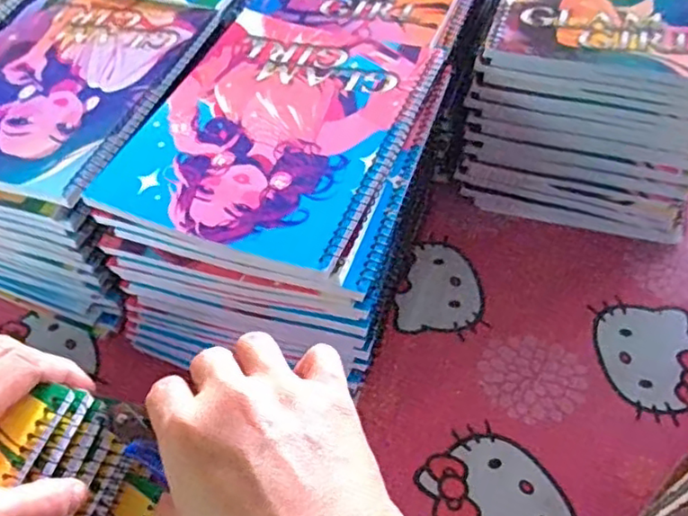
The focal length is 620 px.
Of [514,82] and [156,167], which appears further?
[514,82]

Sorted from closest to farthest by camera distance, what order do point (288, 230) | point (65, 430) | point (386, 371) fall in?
point (65, 430)
point (288, 230)
point (386, 371)

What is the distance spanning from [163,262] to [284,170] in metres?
0.086

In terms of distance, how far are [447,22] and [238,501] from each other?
36.7cm

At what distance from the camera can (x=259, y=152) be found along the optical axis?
37.0cm

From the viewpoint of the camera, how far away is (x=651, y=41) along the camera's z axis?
417mm

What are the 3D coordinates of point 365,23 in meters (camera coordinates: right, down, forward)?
(0.015, -0.162, 0.449)

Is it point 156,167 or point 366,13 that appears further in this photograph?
point 366,13

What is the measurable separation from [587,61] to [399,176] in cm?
15.1

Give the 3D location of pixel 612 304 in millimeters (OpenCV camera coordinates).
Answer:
(186, 33, 436)

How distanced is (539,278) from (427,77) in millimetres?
162

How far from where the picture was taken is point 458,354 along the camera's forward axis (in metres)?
0.417

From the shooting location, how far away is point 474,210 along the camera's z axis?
49.1cm

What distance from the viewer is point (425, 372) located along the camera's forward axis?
1.340 ft

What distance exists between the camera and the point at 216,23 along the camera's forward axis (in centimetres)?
46.3

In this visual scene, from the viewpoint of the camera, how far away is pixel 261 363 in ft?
0.793

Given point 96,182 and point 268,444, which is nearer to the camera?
point 268,444

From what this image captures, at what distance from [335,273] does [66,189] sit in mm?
170

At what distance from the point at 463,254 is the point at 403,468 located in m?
0.172

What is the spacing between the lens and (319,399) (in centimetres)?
22.9

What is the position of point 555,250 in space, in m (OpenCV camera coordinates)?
(0.157, -0.005, 0.469)

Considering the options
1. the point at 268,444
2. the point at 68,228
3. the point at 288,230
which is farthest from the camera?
the point at 68,228

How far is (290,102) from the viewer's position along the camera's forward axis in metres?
0.400
